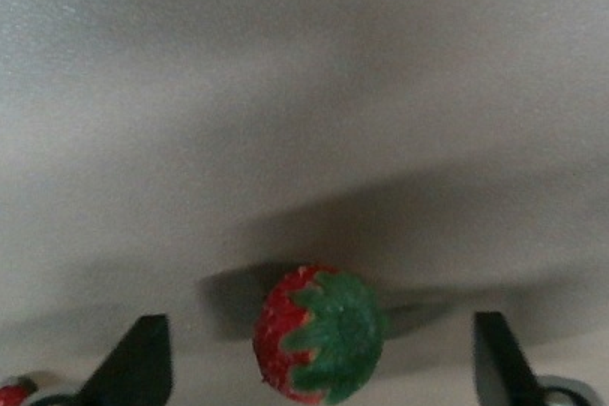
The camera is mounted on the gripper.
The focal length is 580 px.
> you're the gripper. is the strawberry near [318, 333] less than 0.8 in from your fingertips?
No
